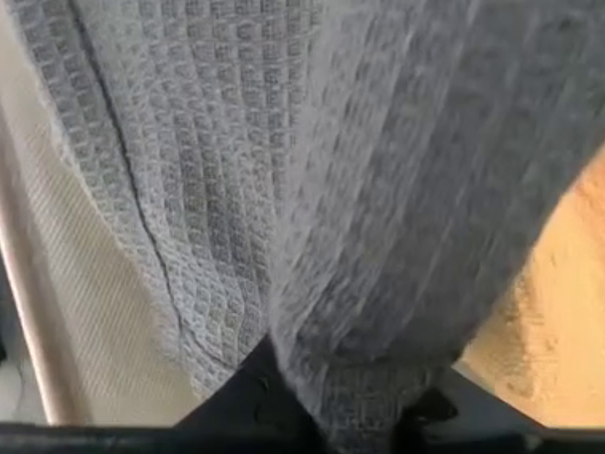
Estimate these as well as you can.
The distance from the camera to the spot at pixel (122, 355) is 5.3 in.
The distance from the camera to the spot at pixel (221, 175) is 4.7 in.
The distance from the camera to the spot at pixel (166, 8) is 4.3 in.
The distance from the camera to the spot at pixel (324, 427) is 2.5 in.
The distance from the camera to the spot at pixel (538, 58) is 2.0 in.
